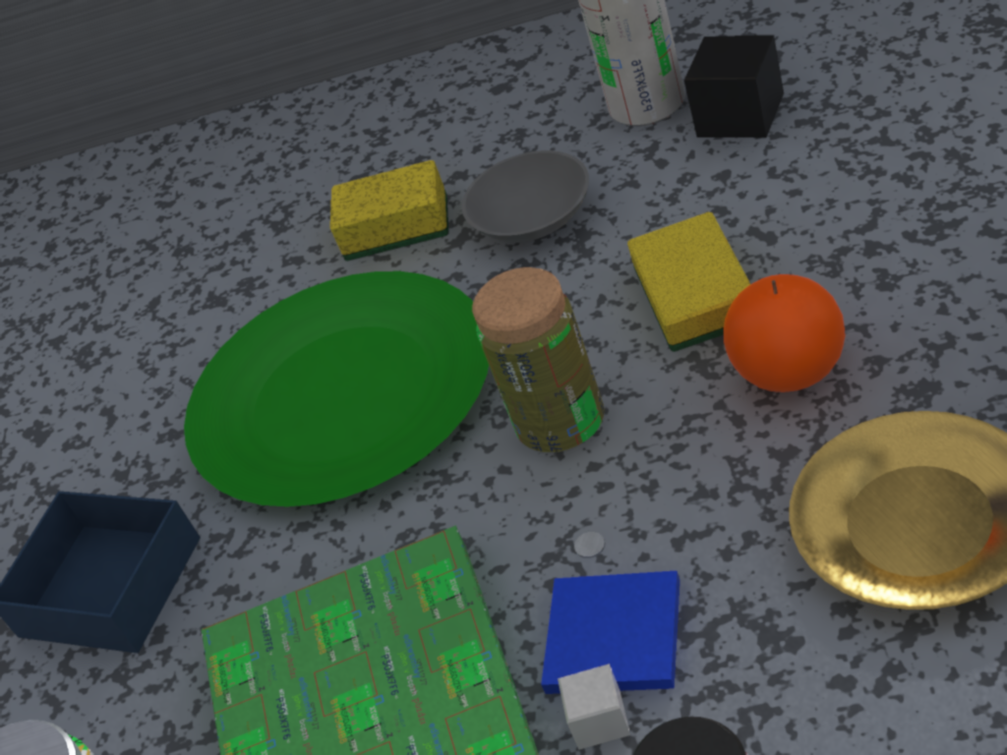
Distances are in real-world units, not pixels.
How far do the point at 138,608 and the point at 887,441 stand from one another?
49.3 cm

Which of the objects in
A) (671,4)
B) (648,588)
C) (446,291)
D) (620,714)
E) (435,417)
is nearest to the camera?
(620,714)

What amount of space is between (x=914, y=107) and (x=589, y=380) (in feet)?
1.255

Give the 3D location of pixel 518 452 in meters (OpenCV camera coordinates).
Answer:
(0.010, 0.051, 1.015)

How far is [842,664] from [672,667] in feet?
0.311

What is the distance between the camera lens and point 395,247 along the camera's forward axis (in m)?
1.211

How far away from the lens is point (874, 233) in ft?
3.517

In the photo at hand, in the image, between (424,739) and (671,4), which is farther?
(671,4)

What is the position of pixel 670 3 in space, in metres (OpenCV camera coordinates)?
(0.152, -0.342, 1.362)

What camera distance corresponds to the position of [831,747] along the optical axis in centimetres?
79.8

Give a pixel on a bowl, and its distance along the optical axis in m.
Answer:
(526, 196), 1.209 m

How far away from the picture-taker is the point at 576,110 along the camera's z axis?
1282 mm

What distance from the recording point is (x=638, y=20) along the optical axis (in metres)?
1.165

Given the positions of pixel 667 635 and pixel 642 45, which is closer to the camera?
pixel 667 635

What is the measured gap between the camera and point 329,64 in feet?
4.661

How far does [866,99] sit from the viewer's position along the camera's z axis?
3.882ft

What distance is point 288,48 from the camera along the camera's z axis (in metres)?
1.406

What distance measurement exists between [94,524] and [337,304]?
0.250 m

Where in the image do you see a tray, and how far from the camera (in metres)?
(96, 570), 1.041 metres
